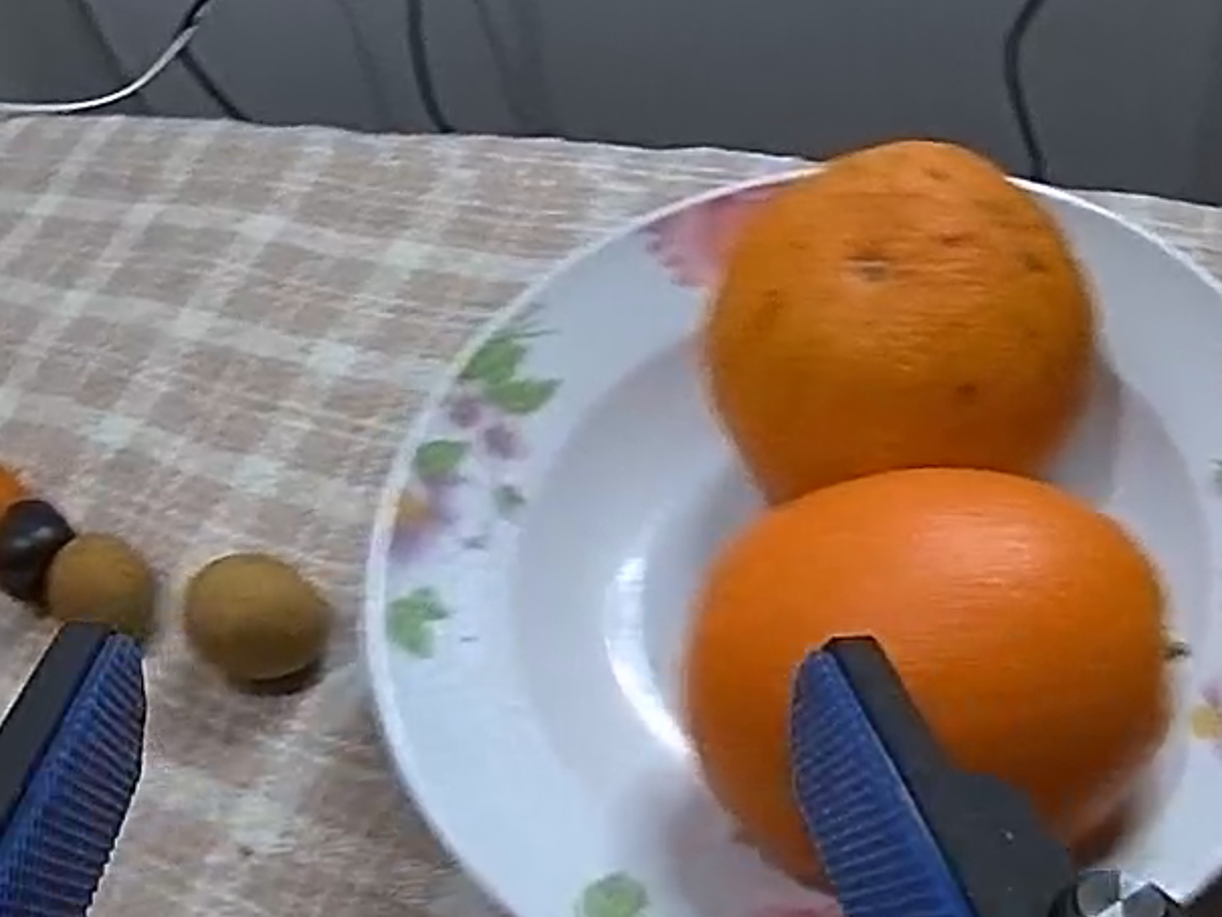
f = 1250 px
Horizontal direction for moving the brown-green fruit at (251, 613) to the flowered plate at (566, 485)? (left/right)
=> Right.
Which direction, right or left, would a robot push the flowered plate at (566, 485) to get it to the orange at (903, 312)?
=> Right.
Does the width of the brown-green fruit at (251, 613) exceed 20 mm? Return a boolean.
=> True
